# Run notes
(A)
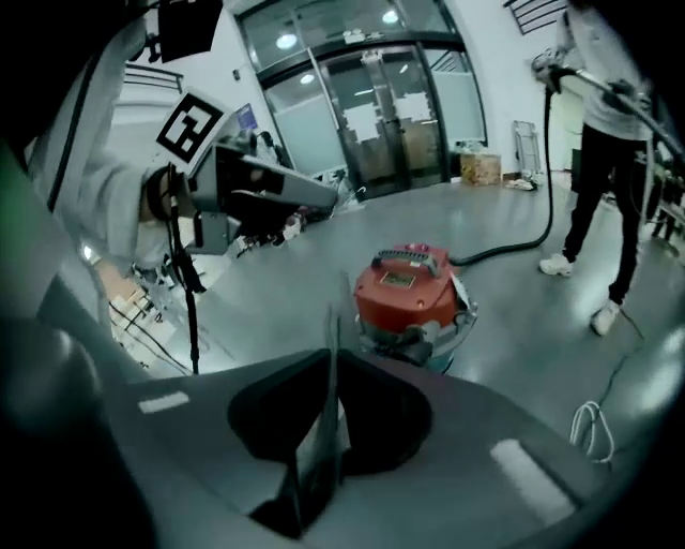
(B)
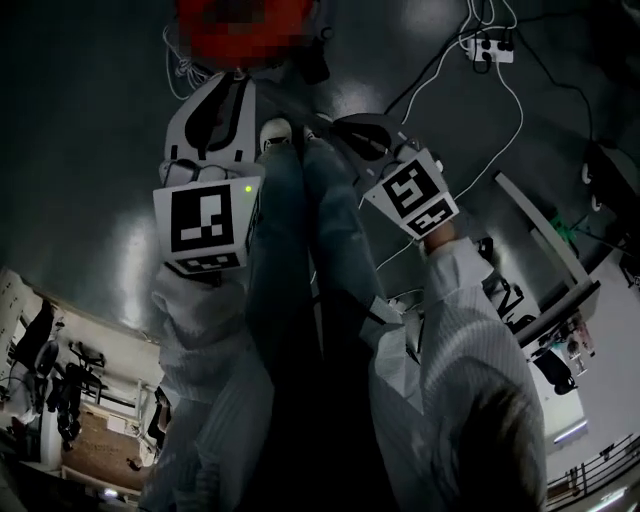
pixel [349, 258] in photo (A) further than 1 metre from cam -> yes
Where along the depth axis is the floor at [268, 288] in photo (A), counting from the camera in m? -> 1.5 metres
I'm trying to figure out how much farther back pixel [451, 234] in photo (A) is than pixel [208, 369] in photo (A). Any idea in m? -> 0.3 metres
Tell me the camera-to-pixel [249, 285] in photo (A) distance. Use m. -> 1.6 metres
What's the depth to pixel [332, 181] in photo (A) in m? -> 2.6 metres
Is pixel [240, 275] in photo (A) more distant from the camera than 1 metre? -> yes
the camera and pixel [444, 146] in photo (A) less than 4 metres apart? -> yes
